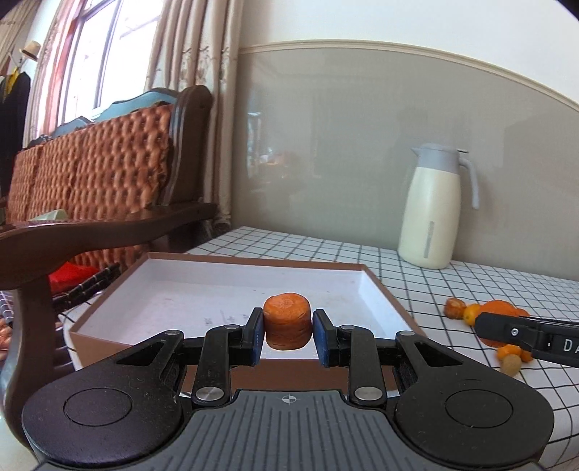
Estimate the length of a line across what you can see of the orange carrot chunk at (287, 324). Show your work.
Physical span ~ 3.3 cm
Edge pixels: (285, 292), (290, 350)
Span in pixels = sqrt((290 - 285)**2 + (350 - 292)**2) = 58 px
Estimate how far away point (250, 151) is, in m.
0.735
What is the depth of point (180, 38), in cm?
60.7
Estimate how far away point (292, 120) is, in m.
0.678
